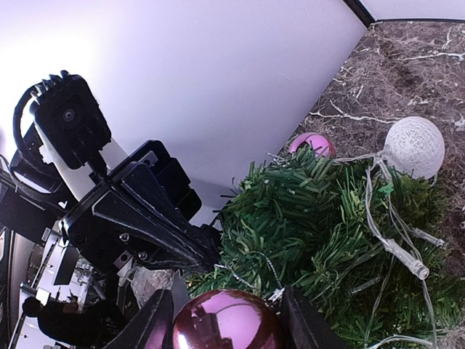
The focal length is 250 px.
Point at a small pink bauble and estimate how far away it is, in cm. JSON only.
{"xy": [320, 143], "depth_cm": 21.2}
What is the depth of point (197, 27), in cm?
52.8
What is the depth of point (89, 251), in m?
0.148
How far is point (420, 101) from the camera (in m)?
0.339
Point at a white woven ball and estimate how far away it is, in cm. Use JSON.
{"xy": [414, 145], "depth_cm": 13.6}
